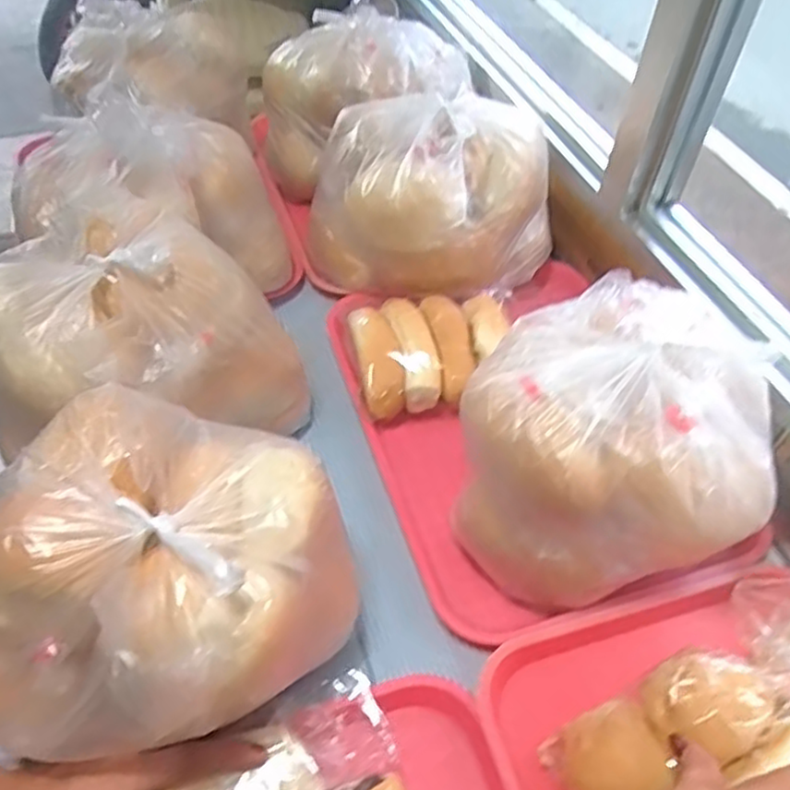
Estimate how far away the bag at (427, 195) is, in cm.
74.2
